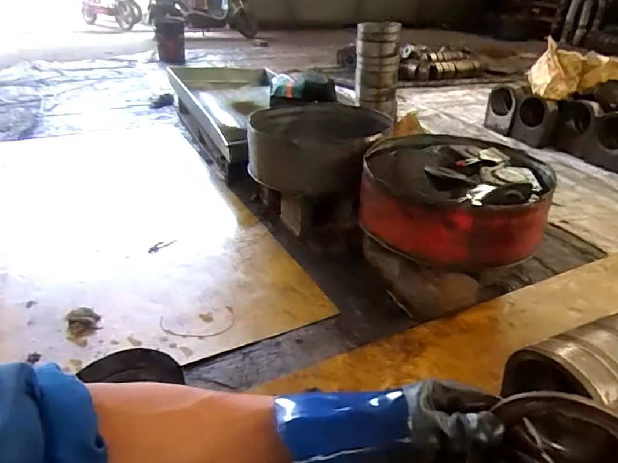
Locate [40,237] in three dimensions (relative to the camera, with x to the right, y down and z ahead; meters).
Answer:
(-0.933, 0.021, 1.608)

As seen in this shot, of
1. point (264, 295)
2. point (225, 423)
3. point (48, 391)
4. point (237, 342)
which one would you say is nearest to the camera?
point (48, 391)

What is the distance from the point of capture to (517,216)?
120.6 centimetres

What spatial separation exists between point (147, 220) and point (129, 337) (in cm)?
68.8

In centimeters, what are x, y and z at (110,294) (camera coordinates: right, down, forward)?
(-58.0, 18.6, 135.6)

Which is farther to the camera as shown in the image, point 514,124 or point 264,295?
point 514,124

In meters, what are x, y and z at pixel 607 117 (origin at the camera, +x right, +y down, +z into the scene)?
(1.515, -0.577, 2.350)

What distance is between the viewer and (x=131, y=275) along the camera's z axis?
147.2 cm

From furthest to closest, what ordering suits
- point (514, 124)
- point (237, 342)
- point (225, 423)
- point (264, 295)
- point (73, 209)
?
point (514, 124), point (73, 209), point (264, 295), point (237, 342), point (225, 423)

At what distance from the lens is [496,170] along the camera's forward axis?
4.516 feet

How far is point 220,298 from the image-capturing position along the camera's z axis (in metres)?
1.391

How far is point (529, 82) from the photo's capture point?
2.579 metres

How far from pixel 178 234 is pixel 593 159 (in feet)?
6.818

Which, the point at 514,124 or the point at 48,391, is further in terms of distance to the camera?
the point at 514,124

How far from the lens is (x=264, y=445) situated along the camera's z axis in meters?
0.397

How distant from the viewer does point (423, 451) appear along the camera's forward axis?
39.2 centimetres

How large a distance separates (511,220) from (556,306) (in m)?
0.418

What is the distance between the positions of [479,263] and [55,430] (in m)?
1.125

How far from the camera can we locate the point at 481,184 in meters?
1.314

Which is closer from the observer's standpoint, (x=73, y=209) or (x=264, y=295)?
(x=264, y=295)

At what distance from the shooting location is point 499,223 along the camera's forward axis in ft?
4.001

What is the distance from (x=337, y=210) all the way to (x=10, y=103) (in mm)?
1834

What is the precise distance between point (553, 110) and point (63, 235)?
8.102 ft
